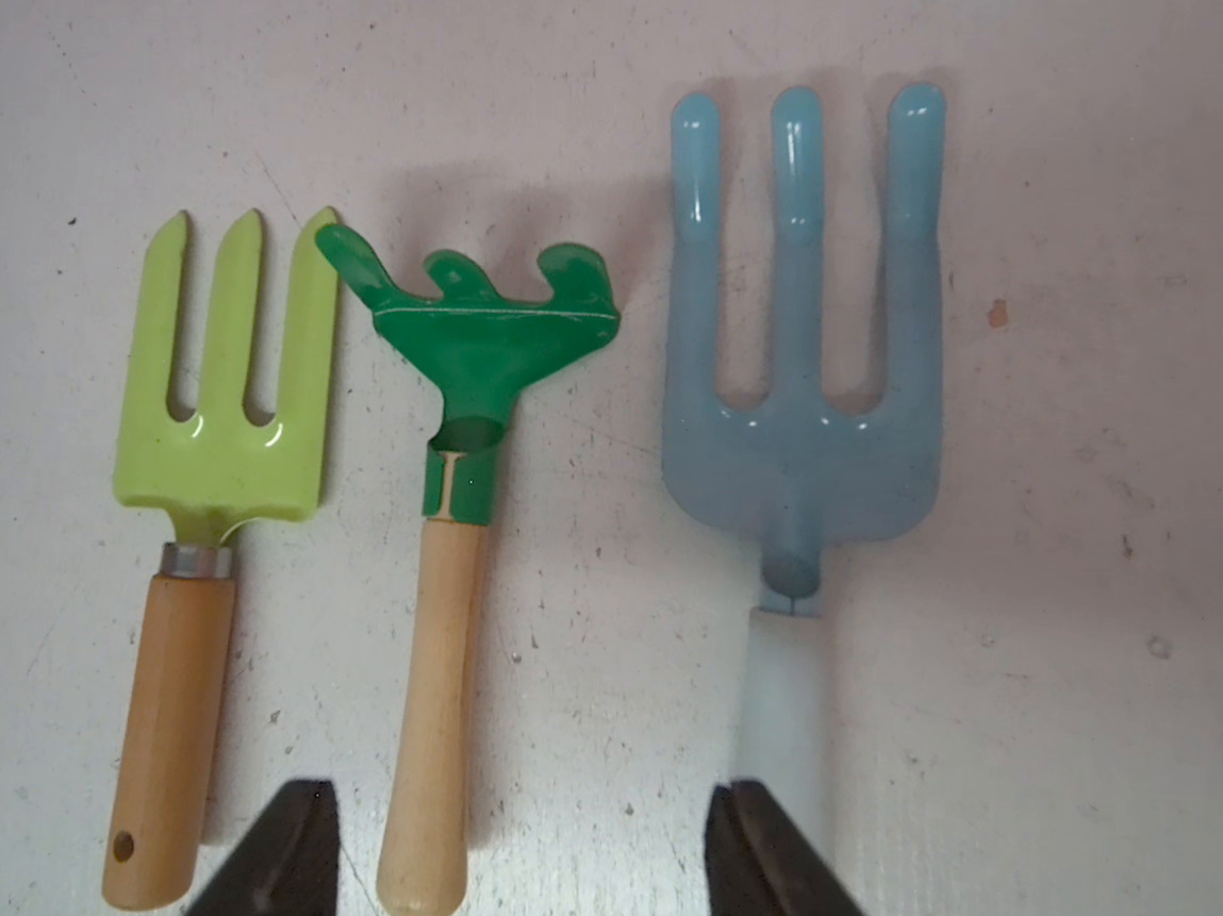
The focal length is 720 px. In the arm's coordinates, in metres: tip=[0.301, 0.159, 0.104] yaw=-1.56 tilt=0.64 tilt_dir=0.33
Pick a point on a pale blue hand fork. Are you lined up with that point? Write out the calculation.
Pale blue hand fork: pixel (794, 473)
Spot straight below the gripper: (628, 678)
Gap right in the picture ~ 0.043 m
Gap up in the picture ~ 0.049 m
Picture right, in the arm's axes = (cos(yaw), sin(yaw)) = (cos(-1.56), sin(-1.56)) = (0.011, -1.000)
Picture up, in the arm's axes = (-sin(yaw), cos(yaw)) = (1.000, 0.011)
Move = gap right * picture right + gap up * picture up = 0.043 * (0.011, -1.000) + 0.049 * (1.000, 0.011) = (0.049, -0.042) m
Target = tip + move = (0.301, 0.159) + (0.049, -0.042) = (0.350, 0.117) m
Distance to move = sqrt(0.049**2 + (-0.042)**2) = 0.065 m
Lined up (within 0.02 m)? 0.065 >= 0.02, so no
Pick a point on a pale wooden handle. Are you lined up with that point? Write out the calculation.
Pale wooden handle: pixel (183, 642)
Spot straight below the gripper: (628, 678)
Gap right in the picture ~ -0.119 m
Gap up in the picture ~ 0.006 m
Picture right, in the arm's axes = (cos(yaw), sin(yaw)) = (cos(-1.56), sin(-1.56)) = (0.011, -1.000)
Picture up, in the arm's axes = (-sin(yaw), cos(yaw)) = (1.000, 0.011)
Move = gap right * picture right + gap up * picture up = -0.119 * (0.011, -1.000) + 0.006 * (1.000, 0.011) = (0.005, 0.119) m
Target = tip + move = (0.301, 0.159) + (0.005, 0.119) = (0.306, 0.278) m
Distance to move = sqrt(0.005**2 + 0.119**2) = 0.119 m
Lined up (within 0.02 m)? 0.119 >= 0.02, so no
